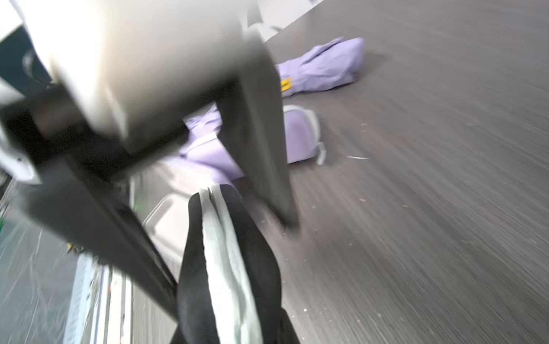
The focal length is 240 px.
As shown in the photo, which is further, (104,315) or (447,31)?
(447,31)

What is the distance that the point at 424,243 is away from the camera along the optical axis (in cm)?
25.7

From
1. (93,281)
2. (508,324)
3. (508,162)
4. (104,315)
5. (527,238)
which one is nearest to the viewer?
(508,324)

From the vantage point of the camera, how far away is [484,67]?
356mm

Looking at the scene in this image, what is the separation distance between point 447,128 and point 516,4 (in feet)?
0.772

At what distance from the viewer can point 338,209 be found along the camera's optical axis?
30.8 cm

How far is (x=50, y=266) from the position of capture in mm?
447

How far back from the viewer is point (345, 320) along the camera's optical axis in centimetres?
24.0

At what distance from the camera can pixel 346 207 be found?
12.01 inches

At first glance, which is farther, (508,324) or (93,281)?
(93,281)

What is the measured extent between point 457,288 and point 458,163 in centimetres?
12.7

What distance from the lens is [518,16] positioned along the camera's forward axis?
1.273 feet

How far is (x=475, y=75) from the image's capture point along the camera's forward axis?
13.92 inches

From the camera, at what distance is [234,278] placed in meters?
0.074

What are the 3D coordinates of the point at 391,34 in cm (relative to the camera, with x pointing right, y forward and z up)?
(20.2, 46.7, 22.5)

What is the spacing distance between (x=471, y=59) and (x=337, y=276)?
0.333 metres

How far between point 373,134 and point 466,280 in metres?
0.185

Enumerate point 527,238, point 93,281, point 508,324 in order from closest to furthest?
point 508,324 < point 527,238 < point 93,281

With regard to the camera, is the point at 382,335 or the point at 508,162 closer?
the point at 382,335

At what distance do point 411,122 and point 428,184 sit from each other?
0.299 feet

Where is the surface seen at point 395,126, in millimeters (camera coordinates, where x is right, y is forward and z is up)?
(158, 349, 55)

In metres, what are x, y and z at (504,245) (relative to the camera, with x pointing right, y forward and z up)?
(0.197, 0.237, -0.060)

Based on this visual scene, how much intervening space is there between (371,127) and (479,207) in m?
0.149
